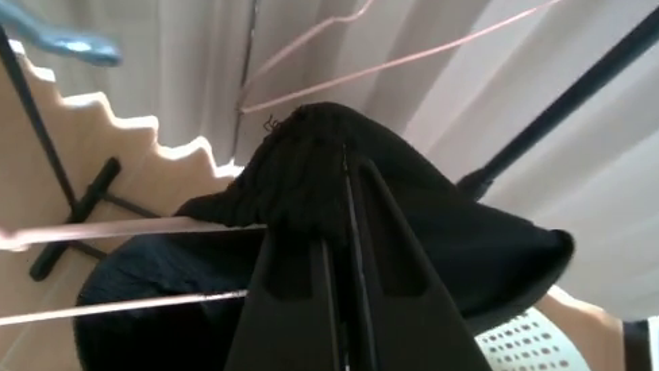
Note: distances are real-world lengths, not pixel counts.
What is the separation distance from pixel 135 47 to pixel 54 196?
463 mm

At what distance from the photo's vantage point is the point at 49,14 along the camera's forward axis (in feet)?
3.325

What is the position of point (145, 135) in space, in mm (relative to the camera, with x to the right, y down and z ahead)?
(-556, -150, 1270)

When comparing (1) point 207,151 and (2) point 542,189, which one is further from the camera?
(1) point 207,151

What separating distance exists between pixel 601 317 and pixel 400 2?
1.149 meters

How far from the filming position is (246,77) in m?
1.077

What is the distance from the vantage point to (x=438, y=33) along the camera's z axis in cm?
81.6

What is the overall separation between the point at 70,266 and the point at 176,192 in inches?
13.10

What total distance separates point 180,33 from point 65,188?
0.519 metres

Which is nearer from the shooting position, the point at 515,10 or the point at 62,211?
the point at 515,10

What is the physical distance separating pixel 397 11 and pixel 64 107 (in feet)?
3.334

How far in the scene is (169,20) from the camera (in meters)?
0.963

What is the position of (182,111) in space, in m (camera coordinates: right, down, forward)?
(-0.431, -0.218, 1.246)

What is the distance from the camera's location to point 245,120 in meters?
1.224

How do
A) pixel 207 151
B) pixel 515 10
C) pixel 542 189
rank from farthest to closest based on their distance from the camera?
pixel 207 151, pixel 542 189, pixel 515 10

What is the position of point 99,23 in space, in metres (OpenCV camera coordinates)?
(-0.562, -0.396, 1.010)

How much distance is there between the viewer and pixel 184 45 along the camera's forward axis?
1.017 metres

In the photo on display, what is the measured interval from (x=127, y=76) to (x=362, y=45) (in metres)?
0.680

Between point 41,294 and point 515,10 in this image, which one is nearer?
point 515,10

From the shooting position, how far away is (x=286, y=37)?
93.0 centimetres

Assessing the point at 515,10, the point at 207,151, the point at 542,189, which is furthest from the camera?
the point at 207,151

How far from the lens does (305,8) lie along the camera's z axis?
33.68 inches

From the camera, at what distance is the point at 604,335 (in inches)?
52.61
